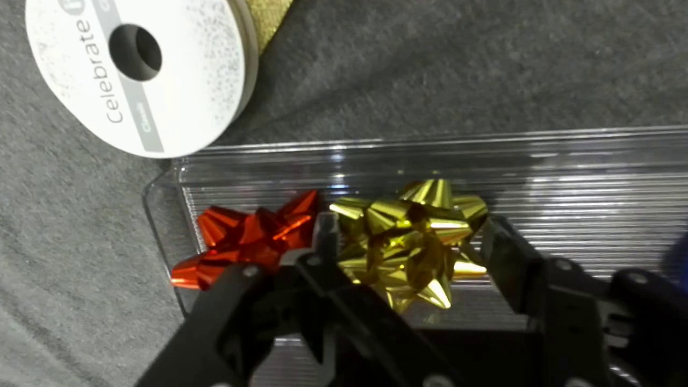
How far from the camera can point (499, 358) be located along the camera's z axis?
0.283 feet

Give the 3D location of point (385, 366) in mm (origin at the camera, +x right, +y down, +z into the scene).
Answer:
(8, 32, 74)

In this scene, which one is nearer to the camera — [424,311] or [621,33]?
[621,33]

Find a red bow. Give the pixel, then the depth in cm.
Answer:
(252,237), 15.5 cm

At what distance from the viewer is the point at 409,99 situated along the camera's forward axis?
0.158 metres

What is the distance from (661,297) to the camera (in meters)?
0.106

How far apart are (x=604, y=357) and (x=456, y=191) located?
103 millimetres

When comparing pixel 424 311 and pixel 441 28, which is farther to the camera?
pixel 424 311

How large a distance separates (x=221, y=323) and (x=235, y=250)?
2.36 inches

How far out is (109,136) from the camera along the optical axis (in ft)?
0.524

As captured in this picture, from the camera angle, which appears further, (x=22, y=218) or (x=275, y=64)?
(x=22, y=218)

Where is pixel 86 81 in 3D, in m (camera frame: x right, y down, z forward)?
(-0.098, -0.043, 0.150)

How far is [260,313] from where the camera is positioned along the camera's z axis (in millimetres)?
108

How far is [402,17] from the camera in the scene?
14.5 cm

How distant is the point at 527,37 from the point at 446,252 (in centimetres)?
8.5

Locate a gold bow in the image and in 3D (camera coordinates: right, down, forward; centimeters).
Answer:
(403, 242), at (2.3, 1.8, 15.2)

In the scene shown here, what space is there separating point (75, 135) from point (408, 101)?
0.502ft

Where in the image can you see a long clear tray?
(580, 199)

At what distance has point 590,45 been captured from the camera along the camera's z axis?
142mm

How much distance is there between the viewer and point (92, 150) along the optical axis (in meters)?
0.186
